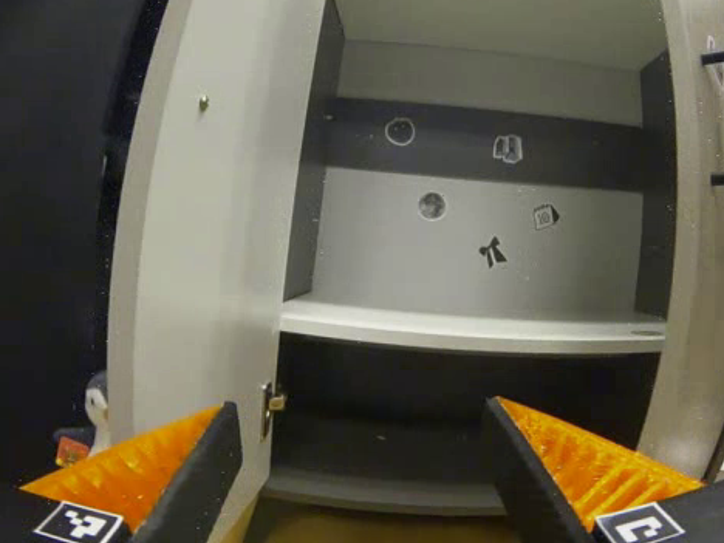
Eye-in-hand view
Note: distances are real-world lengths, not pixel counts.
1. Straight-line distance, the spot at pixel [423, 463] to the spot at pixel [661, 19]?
0.715 metres
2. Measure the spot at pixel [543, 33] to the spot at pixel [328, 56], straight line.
0.307 metres
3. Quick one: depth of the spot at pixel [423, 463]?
0.570 metres
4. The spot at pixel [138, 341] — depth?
0.185 metres
